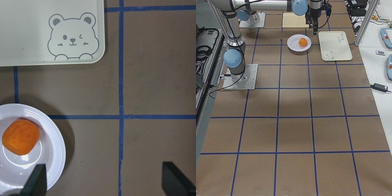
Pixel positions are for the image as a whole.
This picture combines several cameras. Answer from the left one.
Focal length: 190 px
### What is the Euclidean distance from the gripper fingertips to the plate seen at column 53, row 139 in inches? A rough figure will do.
Roughly 11 inches.

